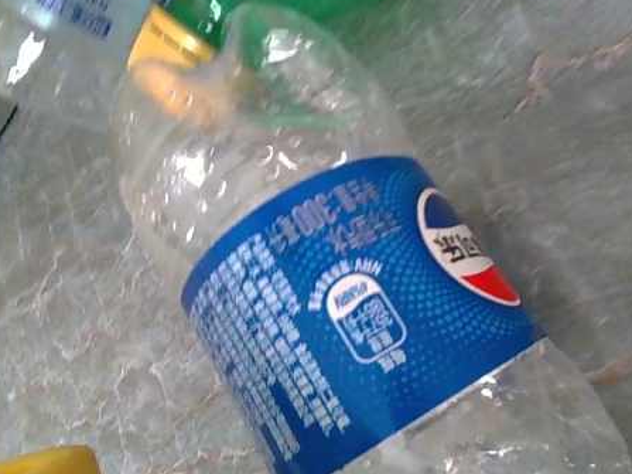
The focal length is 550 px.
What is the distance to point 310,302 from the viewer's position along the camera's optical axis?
8.5cm

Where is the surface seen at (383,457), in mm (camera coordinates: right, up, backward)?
(10, -32, -78)

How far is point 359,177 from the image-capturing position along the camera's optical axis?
9.1cm

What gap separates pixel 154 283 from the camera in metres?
0.190

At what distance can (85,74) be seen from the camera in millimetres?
155

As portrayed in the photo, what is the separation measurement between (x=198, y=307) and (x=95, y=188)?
0.444 ft

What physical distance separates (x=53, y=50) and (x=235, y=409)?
4.23 inches

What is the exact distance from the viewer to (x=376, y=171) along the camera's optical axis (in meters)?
0.093

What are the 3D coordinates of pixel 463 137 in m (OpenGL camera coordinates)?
(0.036, 0.024, -0.133)

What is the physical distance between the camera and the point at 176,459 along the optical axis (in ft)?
0.576

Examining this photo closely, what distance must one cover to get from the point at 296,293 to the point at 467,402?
0.100 feet

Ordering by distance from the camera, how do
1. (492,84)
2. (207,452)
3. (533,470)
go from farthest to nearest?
(207,452)
(492,84)
(533,470)

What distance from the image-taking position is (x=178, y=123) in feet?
0.358

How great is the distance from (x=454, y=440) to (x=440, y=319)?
0.70 inches

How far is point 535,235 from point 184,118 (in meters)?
0.078

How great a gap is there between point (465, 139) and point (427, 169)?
0.039 feet

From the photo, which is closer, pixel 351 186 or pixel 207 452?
pixel 351 186

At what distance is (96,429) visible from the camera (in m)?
0.199

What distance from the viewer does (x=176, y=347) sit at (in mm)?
181

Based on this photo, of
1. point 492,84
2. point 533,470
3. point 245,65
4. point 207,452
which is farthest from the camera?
point 207,452

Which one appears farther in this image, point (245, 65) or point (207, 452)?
point (207, 452)

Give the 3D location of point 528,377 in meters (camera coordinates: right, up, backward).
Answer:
(0.032, -0.021, -0.080)

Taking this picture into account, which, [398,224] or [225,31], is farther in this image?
[225,31]
